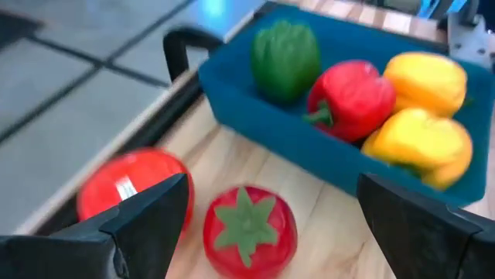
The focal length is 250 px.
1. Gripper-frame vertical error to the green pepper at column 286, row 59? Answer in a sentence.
Move the gripper 1.9 inches up.
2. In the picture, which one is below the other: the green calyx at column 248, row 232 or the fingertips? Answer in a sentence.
In the picture, the green calyx at column 248, row 232 is below the fingertips.
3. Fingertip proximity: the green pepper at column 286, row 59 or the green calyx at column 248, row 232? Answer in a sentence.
The closer one is the green calyx.
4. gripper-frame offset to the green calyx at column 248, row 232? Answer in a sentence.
Shift 0.4 inches left, 1.9 inches down and 1.1 inches forward.
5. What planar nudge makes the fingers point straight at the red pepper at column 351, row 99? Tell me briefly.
3.1 inches right and 0.6 inches up, roughly.
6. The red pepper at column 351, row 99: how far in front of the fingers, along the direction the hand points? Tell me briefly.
4.9 inches ahead.
